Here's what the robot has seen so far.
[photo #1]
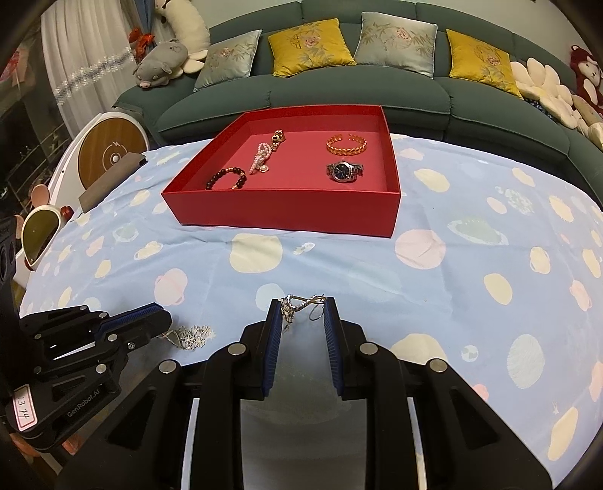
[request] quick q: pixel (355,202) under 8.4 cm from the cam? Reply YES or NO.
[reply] NO.
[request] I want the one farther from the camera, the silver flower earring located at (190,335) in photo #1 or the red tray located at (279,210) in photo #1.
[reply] The red tray.
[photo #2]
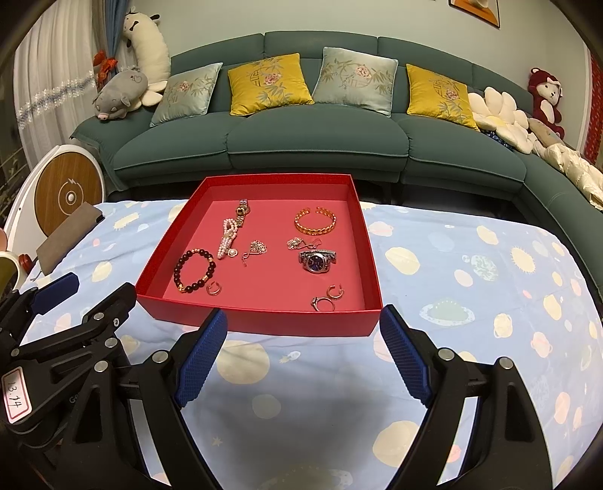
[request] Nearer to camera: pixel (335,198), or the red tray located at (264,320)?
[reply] The red tray located at (264,320).
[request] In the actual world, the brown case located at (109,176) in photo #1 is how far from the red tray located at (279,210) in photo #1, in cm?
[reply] 52.7 cm.
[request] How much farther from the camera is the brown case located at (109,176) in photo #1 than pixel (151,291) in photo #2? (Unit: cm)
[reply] 19.9 cm.
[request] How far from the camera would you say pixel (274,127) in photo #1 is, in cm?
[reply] 37.2 cm.
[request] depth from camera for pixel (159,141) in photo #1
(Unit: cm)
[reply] 106.0 cm.
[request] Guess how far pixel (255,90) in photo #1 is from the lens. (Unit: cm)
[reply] 81.5 cm.
